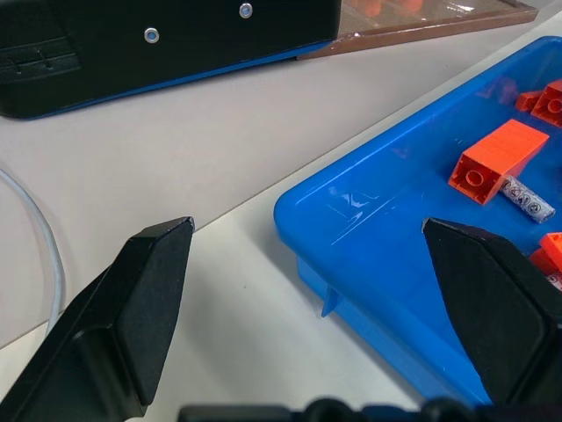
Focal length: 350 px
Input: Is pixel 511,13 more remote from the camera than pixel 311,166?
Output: yes
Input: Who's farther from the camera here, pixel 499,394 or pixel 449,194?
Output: When pixel 499,394 and pixel 449,194 are compared by camera distance, the farther is pixel 449,194.
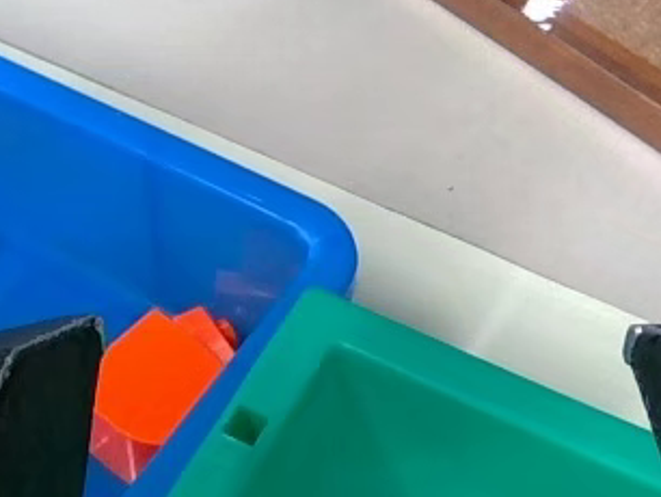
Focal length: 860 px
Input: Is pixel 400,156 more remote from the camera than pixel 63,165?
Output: yes
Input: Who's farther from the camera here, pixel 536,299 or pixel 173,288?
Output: When pixel 536,299 and pixel 173,288 are compared by camera distance, the farther is pixel 536,299.
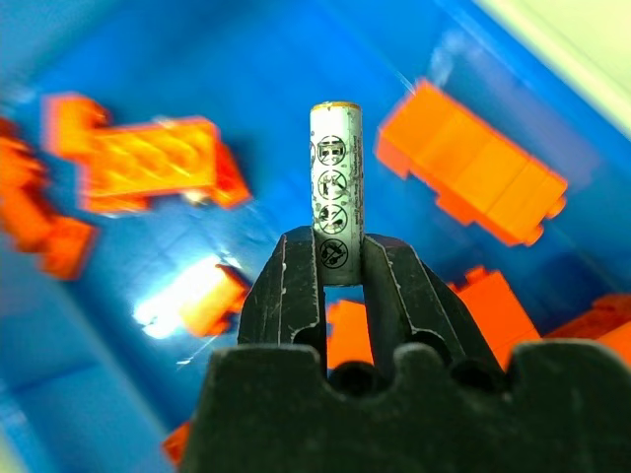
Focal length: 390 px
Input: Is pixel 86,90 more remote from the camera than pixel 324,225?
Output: yes
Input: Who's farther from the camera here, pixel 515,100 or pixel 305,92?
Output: When pixel 515,100 and pixel 305,92 are compared by camera distance, the farther is pixel 305,92.
